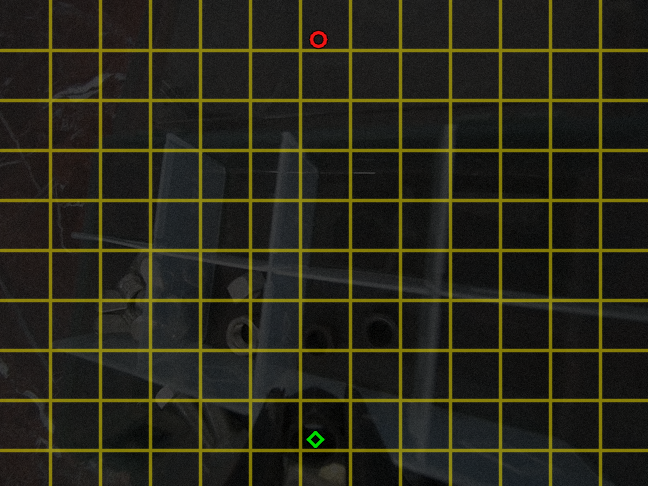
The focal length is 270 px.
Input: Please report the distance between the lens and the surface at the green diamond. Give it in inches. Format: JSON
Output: {"estimate_in": 3.8}
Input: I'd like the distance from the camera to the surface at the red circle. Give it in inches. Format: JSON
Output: {"estimate_in": 7.6}
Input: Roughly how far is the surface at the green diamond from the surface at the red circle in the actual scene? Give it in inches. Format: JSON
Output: {"estimate_in": 8.7}
